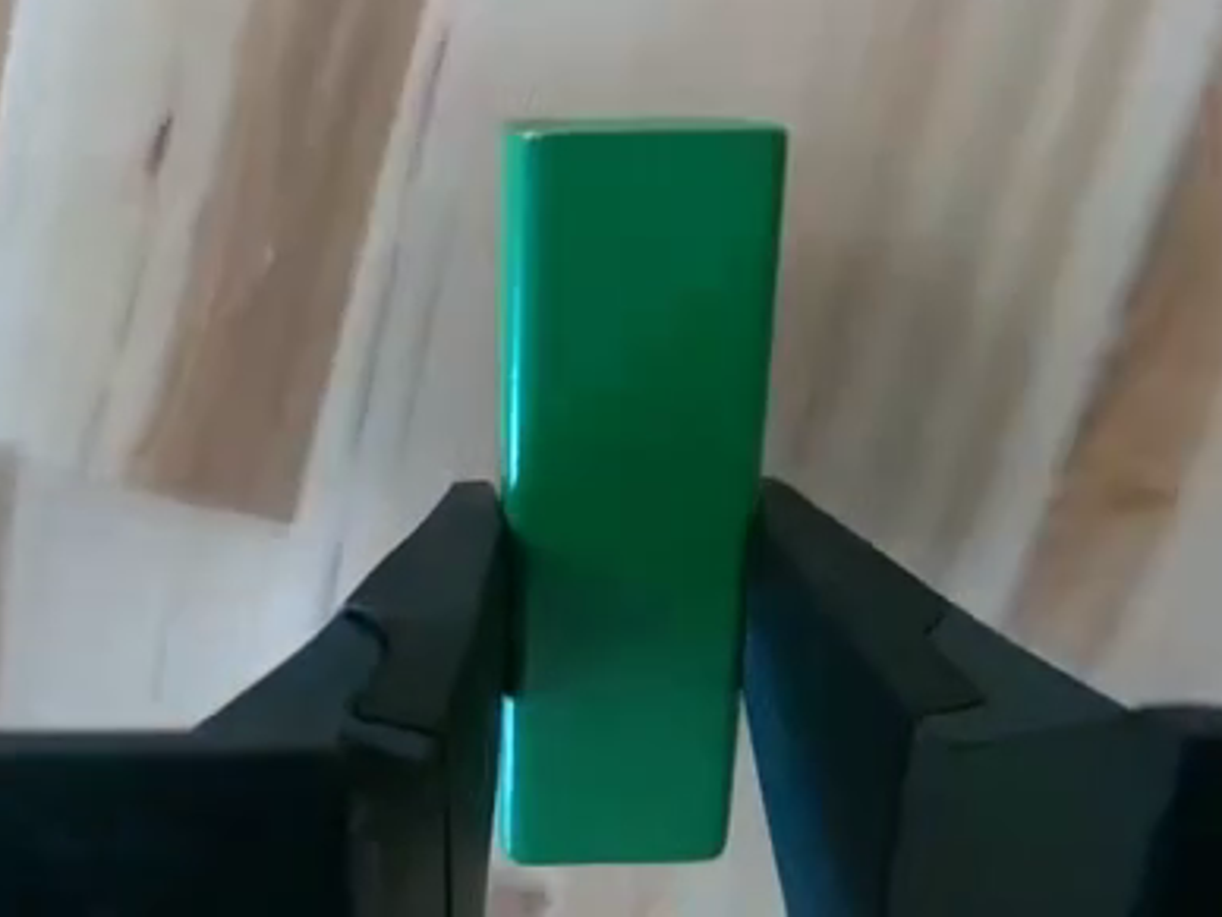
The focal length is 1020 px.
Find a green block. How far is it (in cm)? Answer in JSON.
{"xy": [640, 196], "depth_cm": 8.4}
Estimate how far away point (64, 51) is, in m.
0.119
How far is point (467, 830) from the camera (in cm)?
7.5
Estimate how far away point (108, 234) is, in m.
0.123
